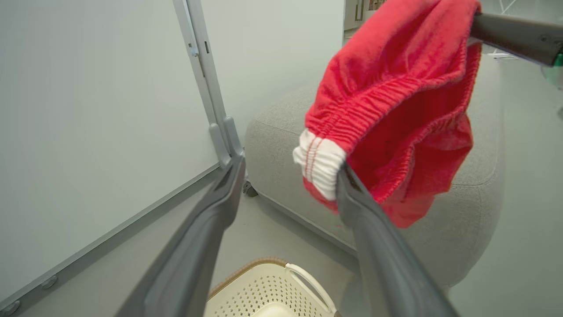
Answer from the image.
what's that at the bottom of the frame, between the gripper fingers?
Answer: It's a cream-colored plastic basket with small holes in it.
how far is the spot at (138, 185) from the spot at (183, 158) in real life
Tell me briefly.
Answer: approx 15.0 centimeters
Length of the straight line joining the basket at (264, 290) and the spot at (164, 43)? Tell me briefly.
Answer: About 66.1 centimeters.
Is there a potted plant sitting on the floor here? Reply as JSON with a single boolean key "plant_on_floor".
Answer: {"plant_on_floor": false}
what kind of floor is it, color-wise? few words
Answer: Plain grey floor
